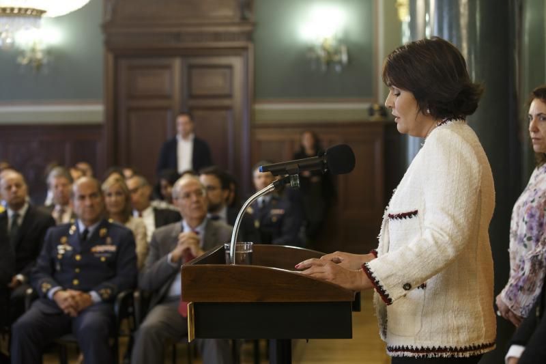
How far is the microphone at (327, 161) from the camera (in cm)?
185.1
